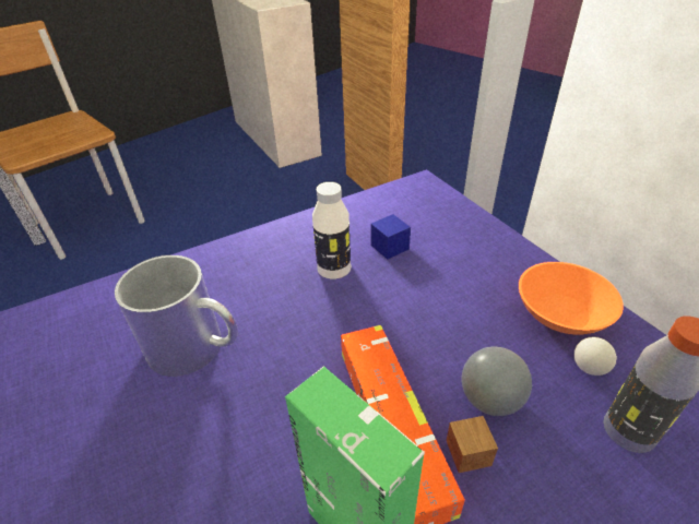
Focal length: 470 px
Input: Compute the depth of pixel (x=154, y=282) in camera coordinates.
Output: 532 millimeters.
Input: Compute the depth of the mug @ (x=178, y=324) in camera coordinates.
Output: 477 millimeters.
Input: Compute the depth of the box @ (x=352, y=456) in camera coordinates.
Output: 262 millimeters.
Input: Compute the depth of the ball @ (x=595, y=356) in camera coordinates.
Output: 483 millimeters.
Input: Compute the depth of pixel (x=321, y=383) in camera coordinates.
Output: 300 millimeters.
